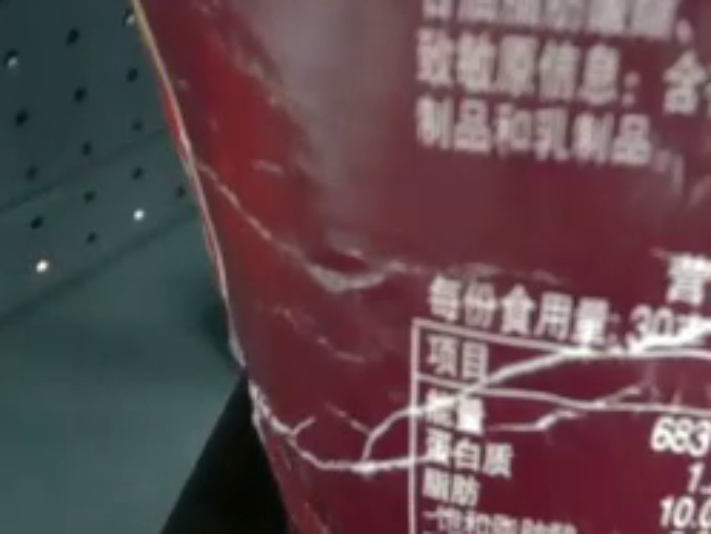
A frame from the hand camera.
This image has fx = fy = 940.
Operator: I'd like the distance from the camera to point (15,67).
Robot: 32.4 centimeters
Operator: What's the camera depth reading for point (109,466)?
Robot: 32.7 centimeters
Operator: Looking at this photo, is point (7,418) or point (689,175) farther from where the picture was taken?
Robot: point (7,418)
